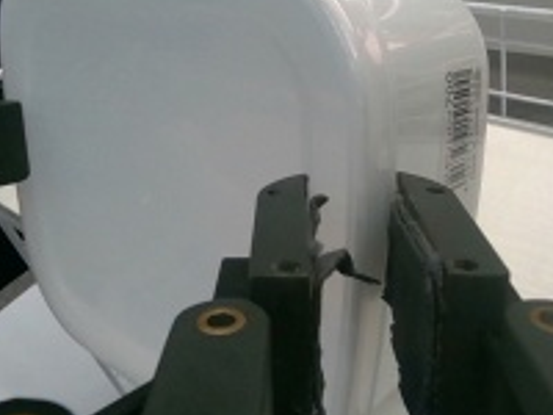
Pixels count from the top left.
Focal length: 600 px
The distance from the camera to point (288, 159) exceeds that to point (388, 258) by 1.4 in.
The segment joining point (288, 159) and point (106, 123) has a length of 2.3 in.
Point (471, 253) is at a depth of 3.1 in.
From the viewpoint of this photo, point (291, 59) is 4.7 in away.
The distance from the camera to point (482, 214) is 8.7 in.
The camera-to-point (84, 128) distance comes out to 6.7 in.
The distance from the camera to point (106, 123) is 6.5 in.
